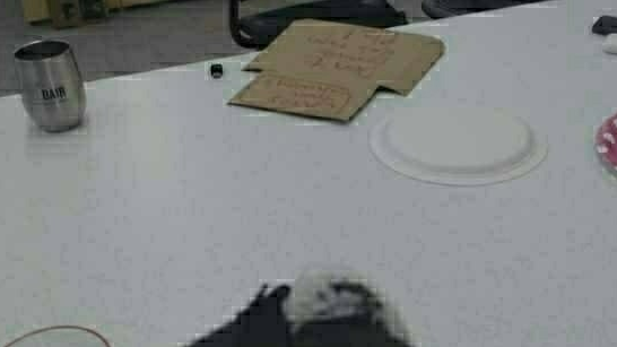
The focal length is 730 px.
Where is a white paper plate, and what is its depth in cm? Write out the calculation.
Position in the image: (436, 145)
Edge pixels: (371, 145), (546, 145)
Size in pixels = 546 − 371 = 175 px
Physical size ≈ 21.1 cm
Distance = focal length × physical size ÷ size in pixels = 730 × 21.1 ÷ 175 = 88.0 cm
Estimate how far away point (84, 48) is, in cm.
345.2
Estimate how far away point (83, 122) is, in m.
0.98
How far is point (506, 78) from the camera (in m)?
1.04
